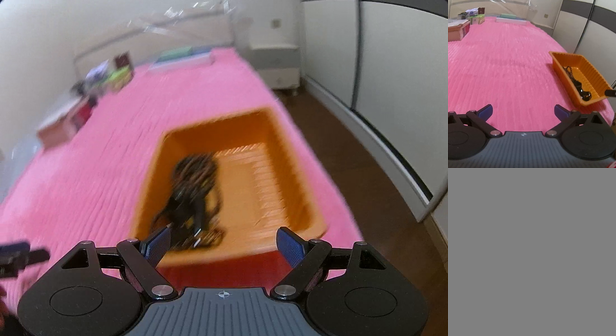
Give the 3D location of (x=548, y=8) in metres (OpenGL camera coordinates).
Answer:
(0.407, 1.619, -1.585)

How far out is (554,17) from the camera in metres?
1.780

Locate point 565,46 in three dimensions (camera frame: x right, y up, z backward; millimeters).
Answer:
(669, 717, -1678)

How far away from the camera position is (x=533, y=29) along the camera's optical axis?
887mm

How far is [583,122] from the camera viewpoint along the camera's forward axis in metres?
0.085

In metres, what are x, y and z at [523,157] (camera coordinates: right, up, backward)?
(-0.003, -0.039, -0.040)

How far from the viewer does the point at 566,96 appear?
29.8 cm

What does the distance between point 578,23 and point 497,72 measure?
1.683 m

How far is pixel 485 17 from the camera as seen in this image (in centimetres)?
102.3

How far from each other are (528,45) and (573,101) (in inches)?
15.37

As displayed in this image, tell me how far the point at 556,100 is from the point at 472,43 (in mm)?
484

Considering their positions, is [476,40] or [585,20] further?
[585,20]

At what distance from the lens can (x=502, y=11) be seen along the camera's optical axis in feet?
4.382

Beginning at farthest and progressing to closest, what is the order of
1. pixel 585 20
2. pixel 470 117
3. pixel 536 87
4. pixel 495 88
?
pixel 585 20 → pixel 536 87 → pixel 495 88 → pixel 470 117

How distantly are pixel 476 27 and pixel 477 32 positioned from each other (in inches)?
5.48

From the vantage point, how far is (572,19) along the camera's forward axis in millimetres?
1360

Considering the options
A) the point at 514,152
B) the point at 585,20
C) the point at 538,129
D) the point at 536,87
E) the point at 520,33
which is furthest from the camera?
the point at 585,20

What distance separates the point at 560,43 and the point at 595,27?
0.886 metres

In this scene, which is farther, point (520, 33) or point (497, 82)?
point (520, 33)

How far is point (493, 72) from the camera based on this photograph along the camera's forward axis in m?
0.291

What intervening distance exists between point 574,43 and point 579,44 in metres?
0.106

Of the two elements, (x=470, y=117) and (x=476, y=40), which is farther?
(x=476, y=40)

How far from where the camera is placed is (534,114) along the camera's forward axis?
222mm
